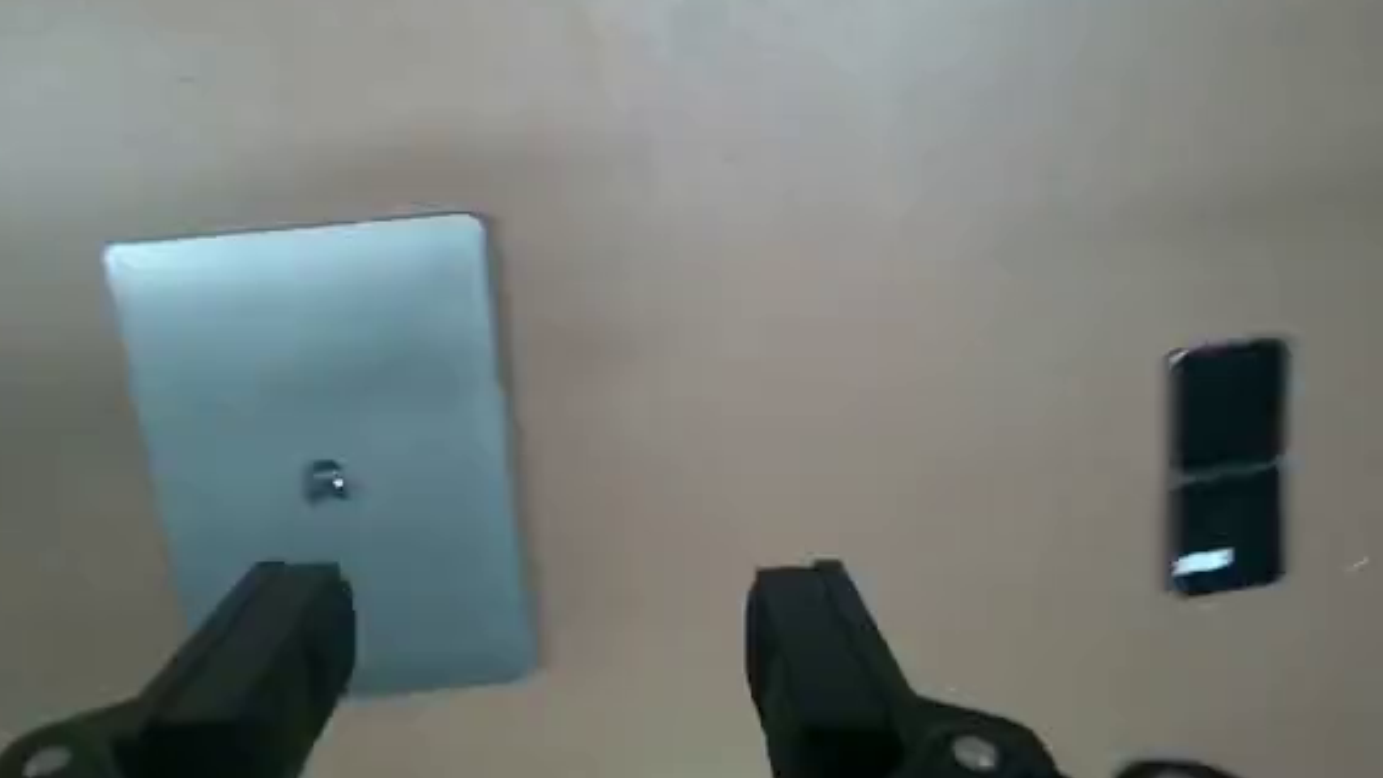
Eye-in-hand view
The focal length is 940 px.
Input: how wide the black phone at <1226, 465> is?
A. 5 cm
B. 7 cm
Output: B
